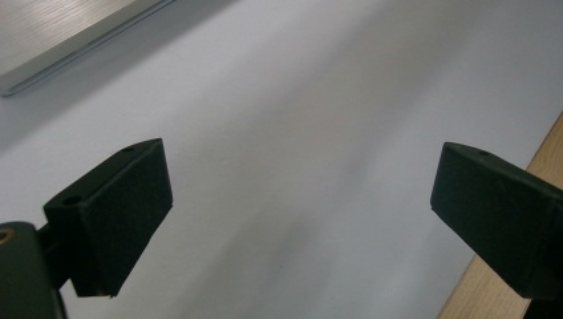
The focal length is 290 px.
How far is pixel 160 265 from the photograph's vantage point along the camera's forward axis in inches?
5.16

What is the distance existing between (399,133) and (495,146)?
0.170 feet

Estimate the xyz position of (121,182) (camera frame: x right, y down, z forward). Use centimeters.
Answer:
(-4.1, 0.6, 7.4)

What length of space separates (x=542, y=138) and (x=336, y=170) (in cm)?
11.7

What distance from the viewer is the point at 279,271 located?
0.418 feet

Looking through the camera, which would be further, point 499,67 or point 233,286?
point 499,67

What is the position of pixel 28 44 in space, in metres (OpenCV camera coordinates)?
(-0.171, -0.078, 0.194)

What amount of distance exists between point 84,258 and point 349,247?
103mm

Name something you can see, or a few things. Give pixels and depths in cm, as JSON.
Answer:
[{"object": "wooden board", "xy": [545, 152], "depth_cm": 15.4}]

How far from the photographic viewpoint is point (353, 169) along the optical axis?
0.152m

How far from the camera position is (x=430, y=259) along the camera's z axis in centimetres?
12.8

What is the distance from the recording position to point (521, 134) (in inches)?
6.31

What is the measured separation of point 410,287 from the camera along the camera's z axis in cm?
12.3

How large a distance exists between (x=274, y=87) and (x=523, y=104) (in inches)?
5.95

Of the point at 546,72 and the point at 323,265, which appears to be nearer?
the point at 323,265

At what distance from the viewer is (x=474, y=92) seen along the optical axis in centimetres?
17.7

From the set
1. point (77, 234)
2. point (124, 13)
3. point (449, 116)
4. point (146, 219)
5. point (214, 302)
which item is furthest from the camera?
point (124, 13)

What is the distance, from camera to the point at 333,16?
220mm
